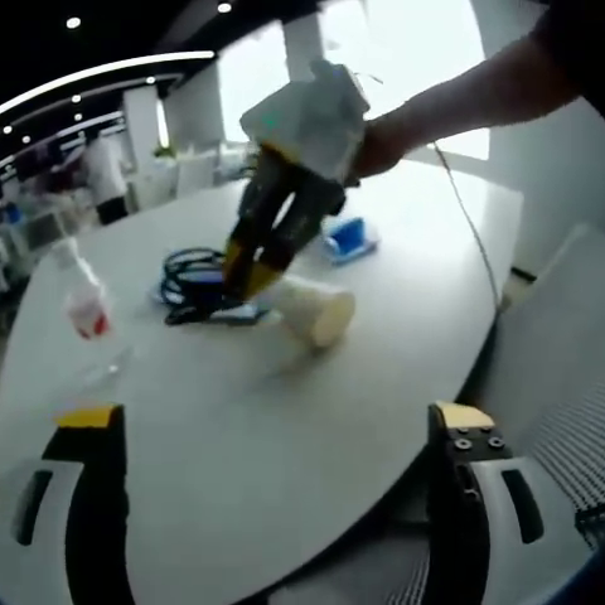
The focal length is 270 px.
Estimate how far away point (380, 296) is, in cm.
37.3
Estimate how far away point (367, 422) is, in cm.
21.9
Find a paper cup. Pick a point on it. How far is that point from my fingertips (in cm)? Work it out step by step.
Where the fingertips would meet: pixel (268, 400), depth ~ 12.4 cm
Paper cup: pixel (316, 309), depth ~ 28.6 cm
Ahead = object depth - fingertip depth = 28.6 - 12.4 = 16.2 cm
Right of the fingertips ~ 4.9 cm
Down from the fingertips ~ -3.7 cm
Total distance = sqrt(ahead**2 + right**2 + down**2) = sqrt(16.2**2 + 4.9**2 + (-3.7)**2) = 17.3 cm
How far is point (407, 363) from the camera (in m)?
0.268
